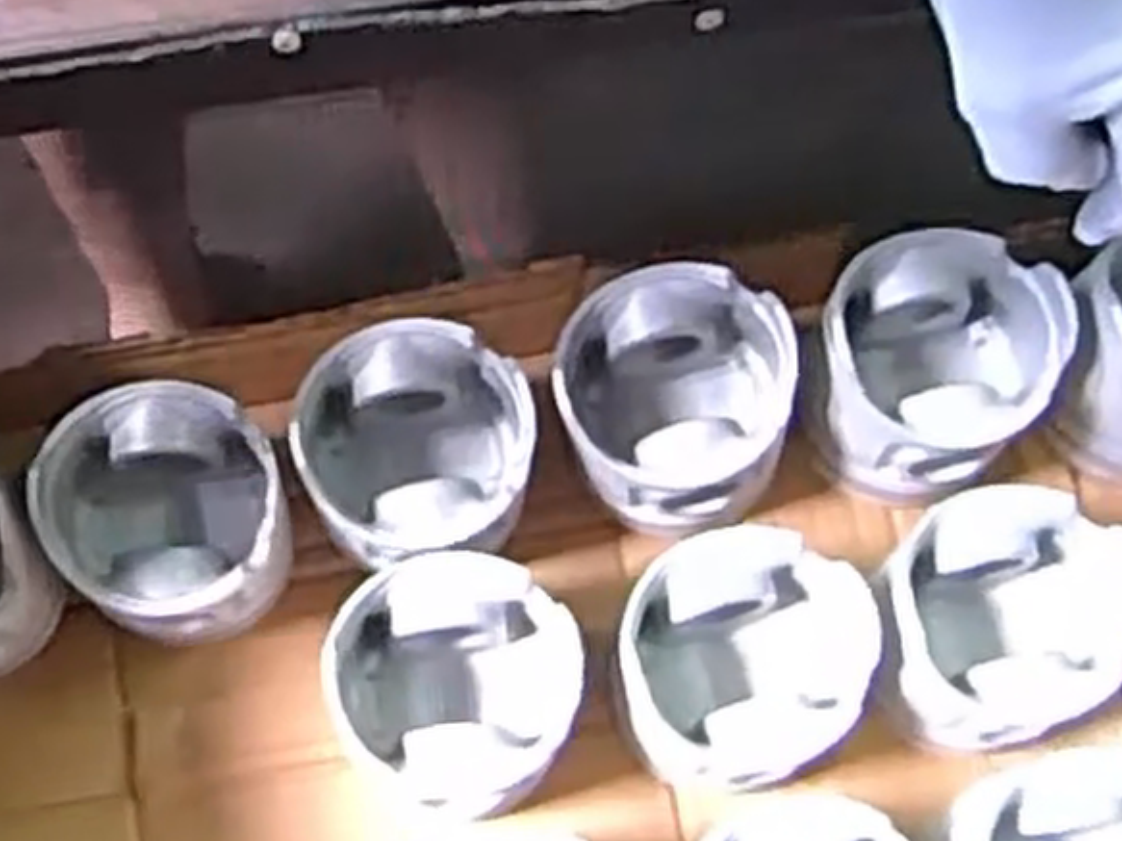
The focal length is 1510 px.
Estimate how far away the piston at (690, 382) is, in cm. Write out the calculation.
Edge pixels: (671, 262), (671, 539)
True size ≈ 11.4 cm
Apparent size = 539 - 262 = 277 px
Distance = focal length · true size / apparent size = 1510 · 11.4 / 277 = 62.1 cm
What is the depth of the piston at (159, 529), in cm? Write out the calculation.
Edge pixels: (25, 509), (289, 509)
True size ≈ 10.6 cm
Apparent size = 289 - 25 = 264 px
Distance = focal length · true size / apparent size = 1510 · 10.6 / 264 = 60.6 cm
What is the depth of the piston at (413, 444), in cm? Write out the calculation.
Edge pixels: (402, 318), (402, 560)
True size ≈ 10.0 cm
Apparent size = 560 - 318 = 242 px
Distance = focal length · true size / apparent size = 1510 · 10.0 / 242 = 62.4 cm
